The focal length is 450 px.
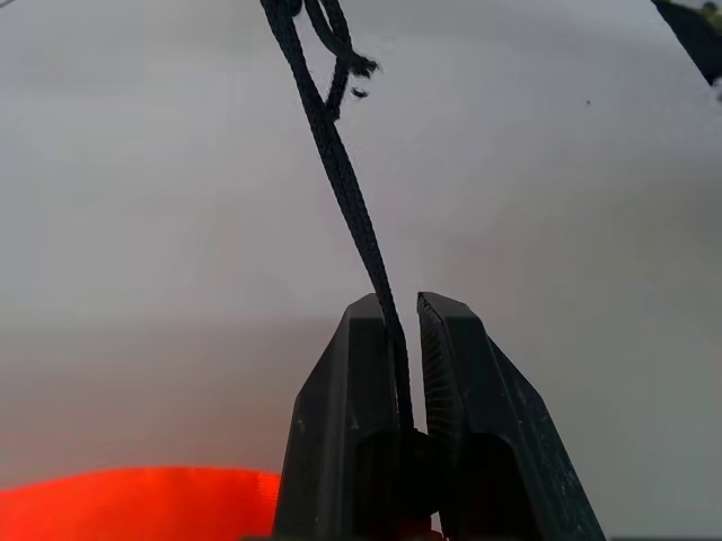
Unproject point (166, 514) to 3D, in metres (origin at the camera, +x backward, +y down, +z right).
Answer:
(-0.088, 0.048, -0.039)

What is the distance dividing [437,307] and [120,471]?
0.07 meters

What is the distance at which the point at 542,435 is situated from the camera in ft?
0.20

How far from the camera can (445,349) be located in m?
0.07

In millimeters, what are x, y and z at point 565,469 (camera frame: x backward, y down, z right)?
(-59, 26, 27)

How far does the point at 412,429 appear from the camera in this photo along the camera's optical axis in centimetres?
7.0

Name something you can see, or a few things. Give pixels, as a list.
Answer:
- dark cord (340,169)

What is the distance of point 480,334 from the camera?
7.3 cm

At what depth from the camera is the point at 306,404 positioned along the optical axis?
0.07m

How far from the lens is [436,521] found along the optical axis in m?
0.07

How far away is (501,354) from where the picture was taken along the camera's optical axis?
0.07 meters

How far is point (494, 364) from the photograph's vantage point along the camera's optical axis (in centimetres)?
6.8
